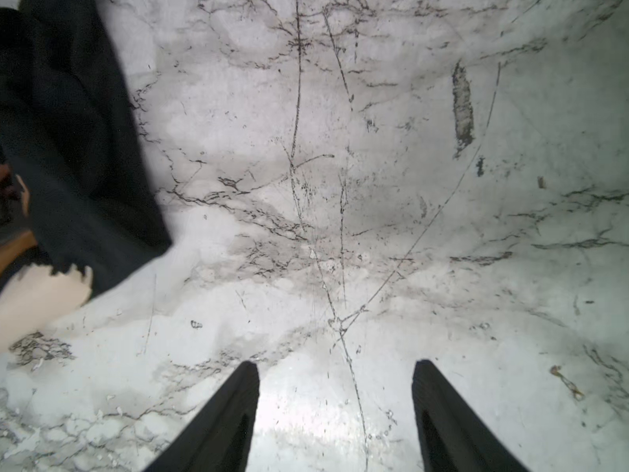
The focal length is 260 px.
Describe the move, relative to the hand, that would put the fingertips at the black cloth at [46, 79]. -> 0.201 m to the left, 0.093 m up and 0.139 m forward in the gripper frame.
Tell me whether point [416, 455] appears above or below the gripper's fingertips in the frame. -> In the frame, point [416, 455] is below the gripper's fingertips.
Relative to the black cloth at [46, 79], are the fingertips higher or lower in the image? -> The fingertips are lower in the image.
